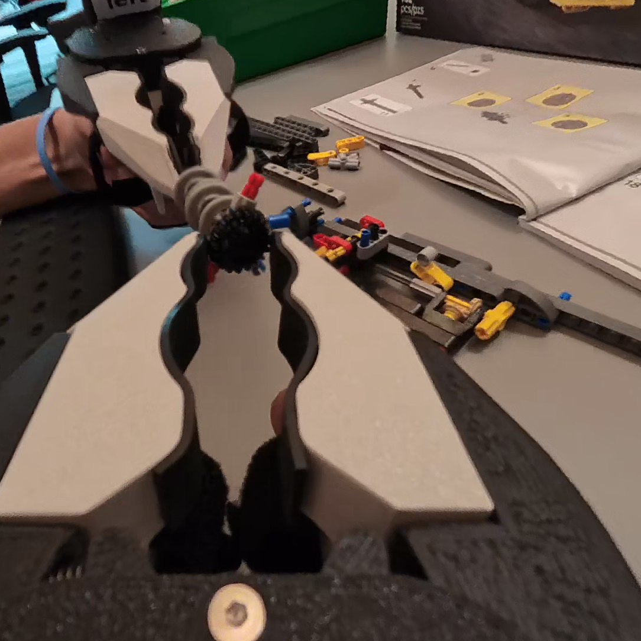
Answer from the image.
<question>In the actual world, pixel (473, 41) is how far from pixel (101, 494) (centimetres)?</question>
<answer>Roughly 59.1 centimetres.</answer>
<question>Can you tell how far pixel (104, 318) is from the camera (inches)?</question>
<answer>I'd estimate 3.6 inches.</answer>
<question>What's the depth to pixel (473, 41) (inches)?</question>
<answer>20.5 inches from the camera.</answer>
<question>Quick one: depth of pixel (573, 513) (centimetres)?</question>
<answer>Its depth is about 7.1 centimetres.</answer>
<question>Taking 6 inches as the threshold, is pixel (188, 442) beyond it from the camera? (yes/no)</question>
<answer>No.</answer>
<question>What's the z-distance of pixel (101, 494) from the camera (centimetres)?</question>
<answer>6.3 centimetres from the camera.</answer>
